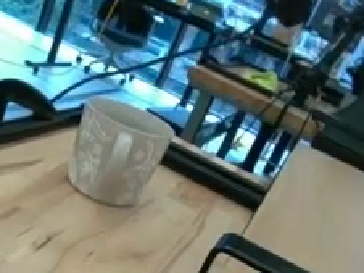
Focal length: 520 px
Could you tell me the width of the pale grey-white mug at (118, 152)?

9.3 centimeters

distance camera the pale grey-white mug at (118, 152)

53.4 centimeters

